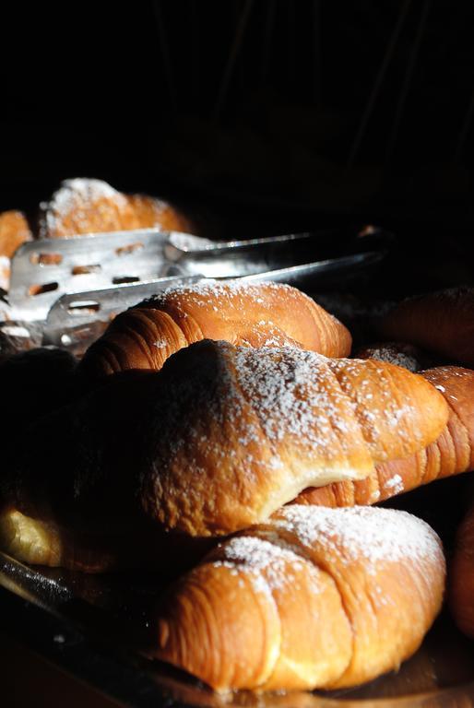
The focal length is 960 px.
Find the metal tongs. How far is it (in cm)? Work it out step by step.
Position in the image: (163, 263)
Opposite edges: (11, 290), (387, 243)
Size in the image = √((387 − 11)² + (290 − 243)²) = 379 px
Actual size ≈ 19.0 cm
Distance = focal length × actual size ÷ size in the image = 960 × 19.0 ÷ 379 = 48.1 cm
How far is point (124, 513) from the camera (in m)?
0.280
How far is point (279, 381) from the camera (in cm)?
29.0
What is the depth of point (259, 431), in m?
0.279
